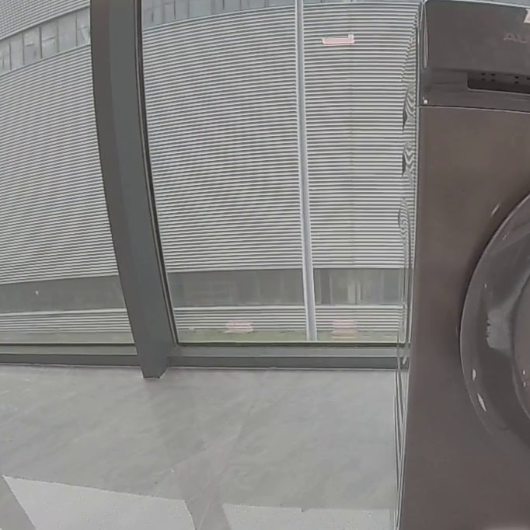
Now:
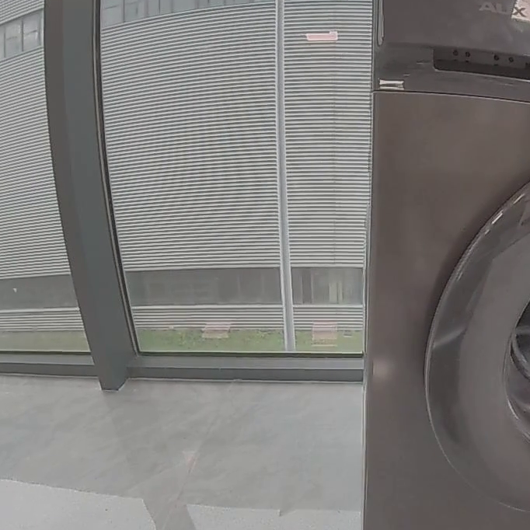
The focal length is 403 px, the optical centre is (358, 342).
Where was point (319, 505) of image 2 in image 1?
[355, 477]
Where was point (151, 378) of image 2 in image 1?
[190, 366]
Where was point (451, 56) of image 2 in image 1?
[481, 77]
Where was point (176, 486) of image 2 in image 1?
[222, 460]
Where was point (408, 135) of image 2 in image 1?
[447, 141]
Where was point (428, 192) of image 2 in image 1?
[463, 187]
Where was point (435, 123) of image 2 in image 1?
[469, 131]
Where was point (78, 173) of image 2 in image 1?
[125, 174]
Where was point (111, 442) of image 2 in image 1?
[157, 423]
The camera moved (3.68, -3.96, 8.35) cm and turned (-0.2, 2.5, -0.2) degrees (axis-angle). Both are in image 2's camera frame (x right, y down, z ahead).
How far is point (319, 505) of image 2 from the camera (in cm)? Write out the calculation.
Same point in image 1: (355, 477)
Lens distortion: too large to triangulate
Estimated depth ≈ 79.6 cm
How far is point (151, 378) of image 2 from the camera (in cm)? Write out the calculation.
Same point in image 1: (190, 366)
Lens distortion: too large to triangulate
Estimated depth ≈ 122.5 cm
